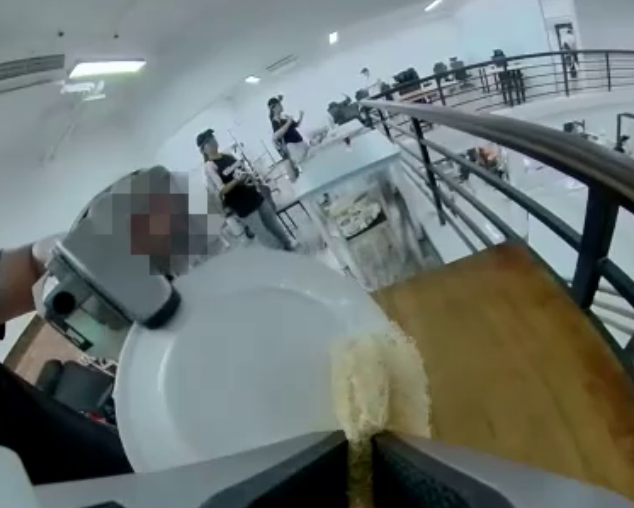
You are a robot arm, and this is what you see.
> Order the surface at (194, 308) and the surface at (344, 247) by distance to the camera: which is closest? Return JSON.
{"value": "surface at (194, 308)"}
> Of the two, the surface at (378, 172) and the surface at (585, 260), which is closest to the camera? Return JSON.
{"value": "surface at (585, 260)"}
> Depth reading at the surface at (327, 158) in mm? Return JSON.
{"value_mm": 2625}
> please estimate depth for the surface at (267, 420)
Answer in mm. Return JSON.
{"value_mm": 92}
